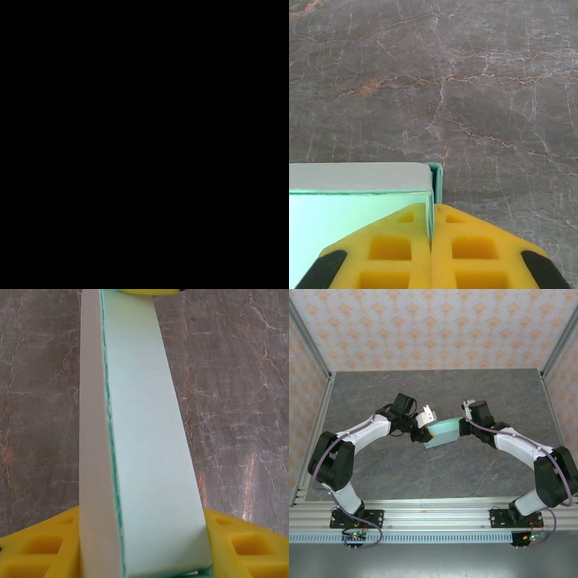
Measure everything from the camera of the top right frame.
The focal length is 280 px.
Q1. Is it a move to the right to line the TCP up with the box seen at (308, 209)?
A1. No

